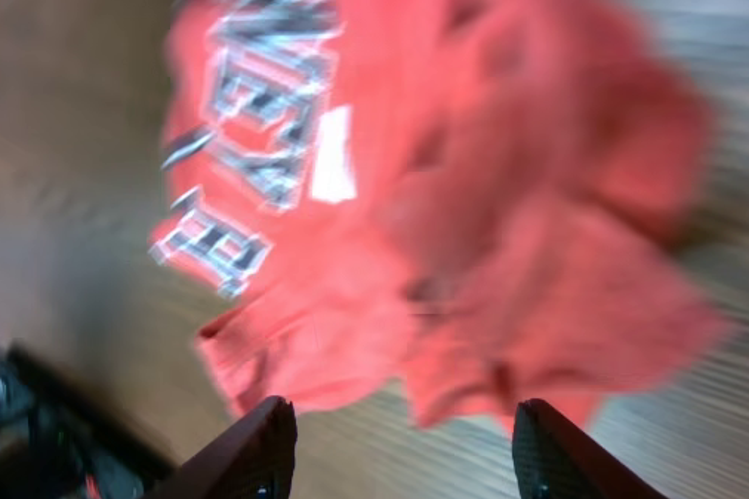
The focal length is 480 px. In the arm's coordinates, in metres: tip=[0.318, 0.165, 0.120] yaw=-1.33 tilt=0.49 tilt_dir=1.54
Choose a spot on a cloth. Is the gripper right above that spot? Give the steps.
Cloth: pixel (434, 138)
Going straight down, the gripper lands at: (533, 260)
Offset right in the picture: about -0.034 m
Offset up in the picture: about 0.047 m
Picture right, in the arm's axes = (cos(yaw), sin(yaw)) = (cos(-1.33), sin(-1.33)) = (0.238, -0.971)
Picture up, in the arm's axes = (-sin(yaw), cos(yaw)) = (0.971, 0.238)
Move = offset right * picture right + offset up * picture up = -0.034 * (0.238, -0.971) + 0.047 * (0.971, 0.238) = (0.038, 0.044) m
New position = tip + move = (0.318, 0.165) + (0.038, 0.044) = (0.356, 0.209) m
Length of the move = sqrt(0.038^2 + 0.044^2) = 0.058 m
Lined up (within 0.02 m)? 0.058 >= 0.02, so no
